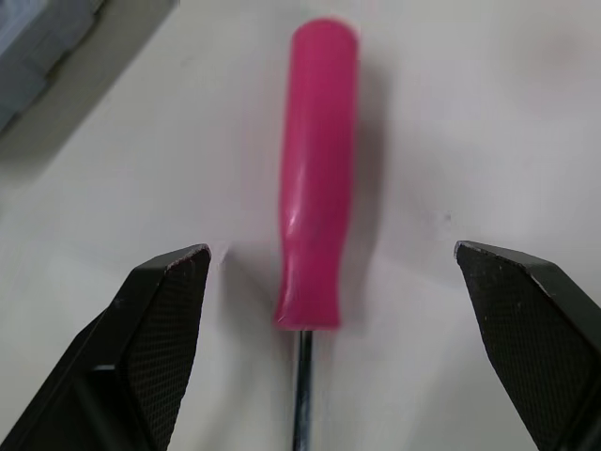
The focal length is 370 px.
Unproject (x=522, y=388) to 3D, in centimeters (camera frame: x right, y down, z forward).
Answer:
(4.3, 3.2, 7.1)

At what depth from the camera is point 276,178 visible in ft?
0.361

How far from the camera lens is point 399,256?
107 mm

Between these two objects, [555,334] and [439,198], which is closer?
[555,334]

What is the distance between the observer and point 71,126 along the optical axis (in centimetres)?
11.2

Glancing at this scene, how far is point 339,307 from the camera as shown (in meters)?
0.103

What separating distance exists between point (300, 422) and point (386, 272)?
0.152 ft

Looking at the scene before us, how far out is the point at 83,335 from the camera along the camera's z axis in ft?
0.203

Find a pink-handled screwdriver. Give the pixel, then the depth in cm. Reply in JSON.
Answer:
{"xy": [315, 170], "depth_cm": 9.4}

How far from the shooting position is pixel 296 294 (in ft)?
0.299

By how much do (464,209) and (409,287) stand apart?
1.15 inches

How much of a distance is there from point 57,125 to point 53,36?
1.01 inches

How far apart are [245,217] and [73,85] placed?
69 millimetres

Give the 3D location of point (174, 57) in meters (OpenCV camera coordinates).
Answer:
(-0.040, -0.053, 0.116)

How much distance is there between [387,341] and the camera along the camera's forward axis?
0.101 meters

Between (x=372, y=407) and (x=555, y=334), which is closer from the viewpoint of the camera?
(x=555, y=334)

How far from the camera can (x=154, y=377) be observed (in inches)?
2.53

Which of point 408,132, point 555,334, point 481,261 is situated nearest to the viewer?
point 555,334
